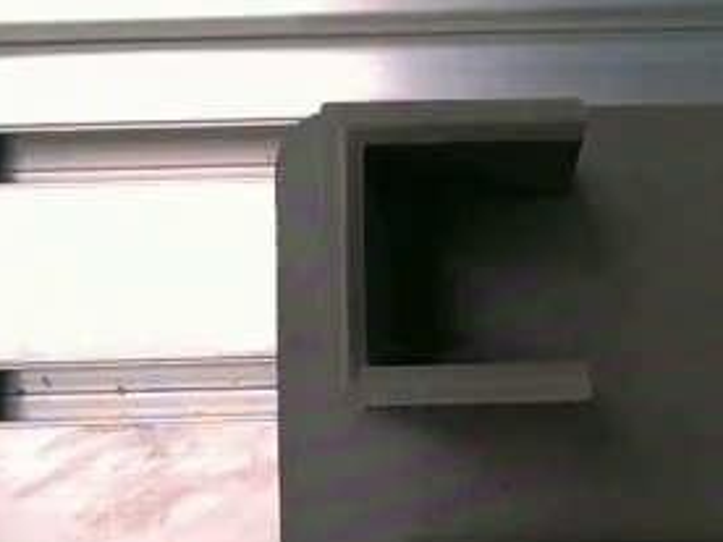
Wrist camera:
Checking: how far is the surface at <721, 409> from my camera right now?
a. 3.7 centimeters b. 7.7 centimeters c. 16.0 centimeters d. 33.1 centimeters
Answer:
c
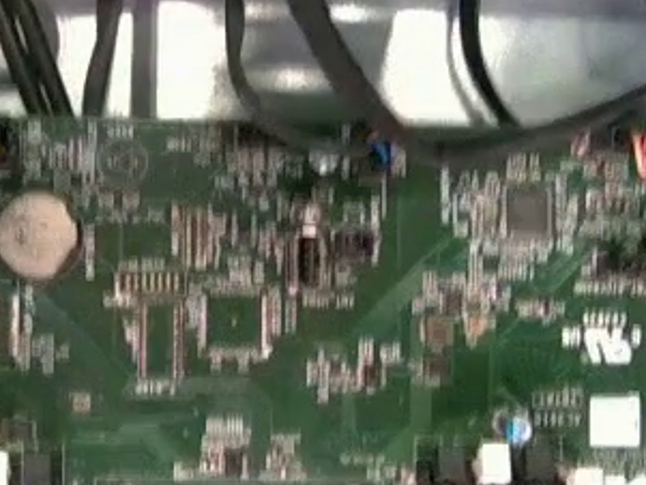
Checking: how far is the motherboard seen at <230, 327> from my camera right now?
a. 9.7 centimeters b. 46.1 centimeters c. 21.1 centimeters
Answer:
c
